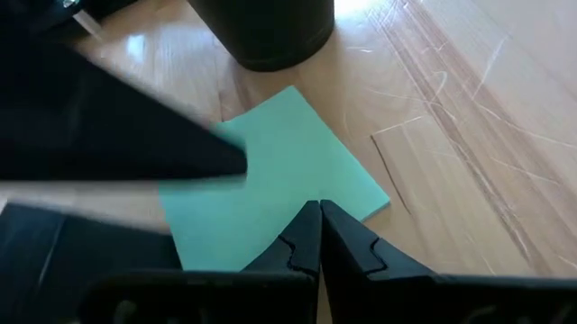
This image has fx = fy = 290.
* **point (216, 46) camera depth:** 7.3 inches.
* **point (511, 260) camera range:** 3.6 inches.
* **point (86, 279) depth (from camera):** 3.2 inches.
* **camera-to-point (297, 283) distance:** 1.4 inches.
